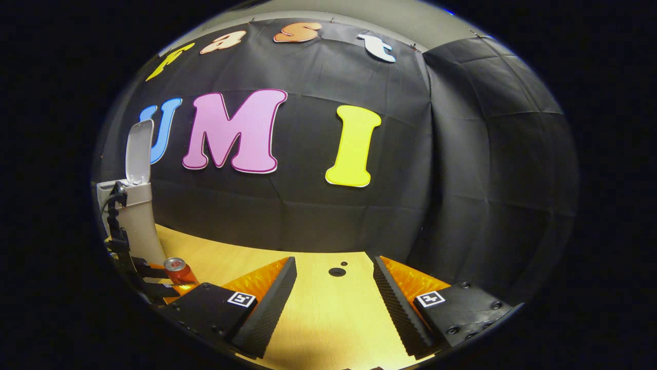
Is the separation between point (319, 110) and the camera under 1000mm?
yes
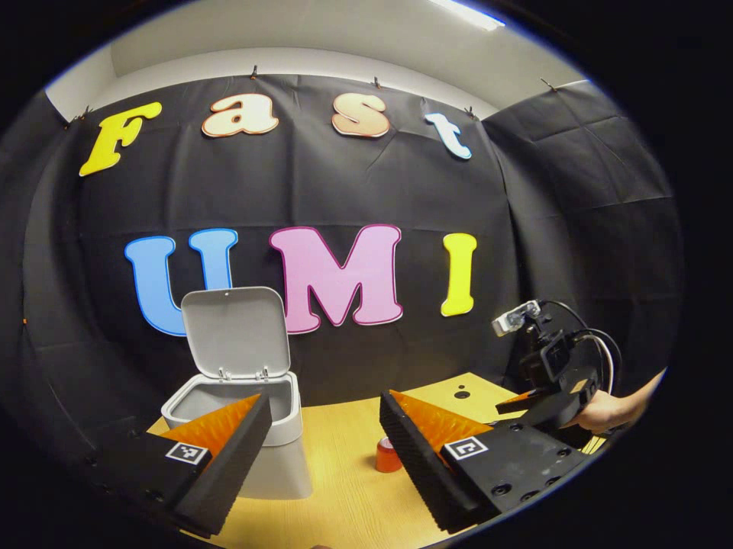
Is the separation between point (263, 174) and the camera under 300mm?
no
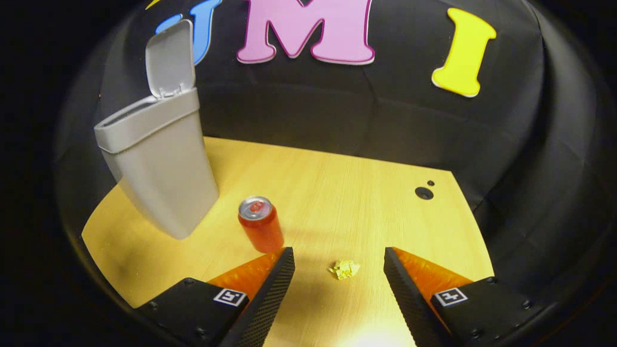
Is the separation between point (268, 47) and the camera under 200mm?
no
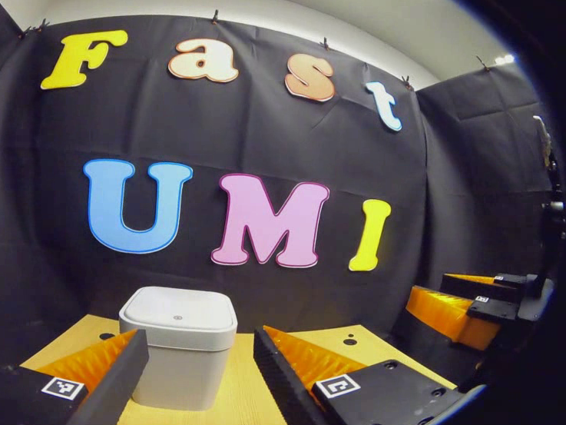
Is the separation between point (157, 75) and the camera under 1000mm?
yes
